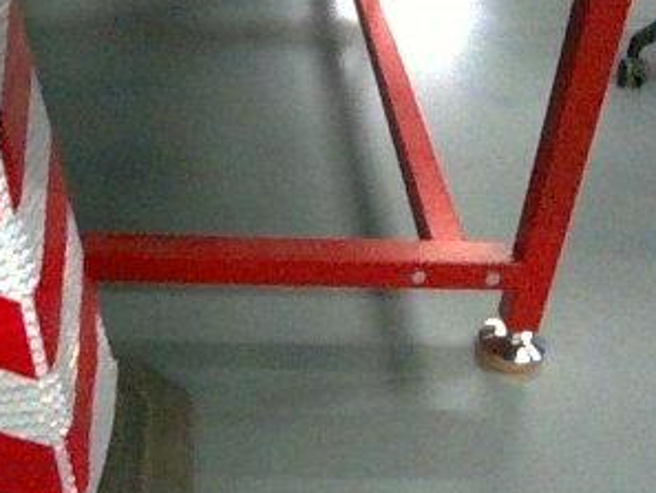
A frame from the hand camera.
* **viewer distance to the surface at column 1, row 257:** 23 in
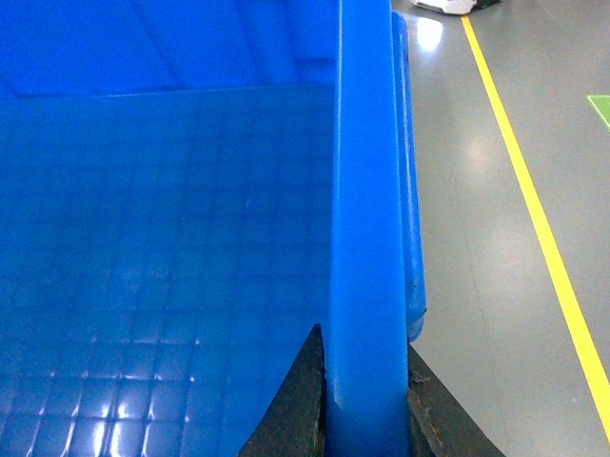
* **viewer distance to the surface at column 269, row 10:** 10 in
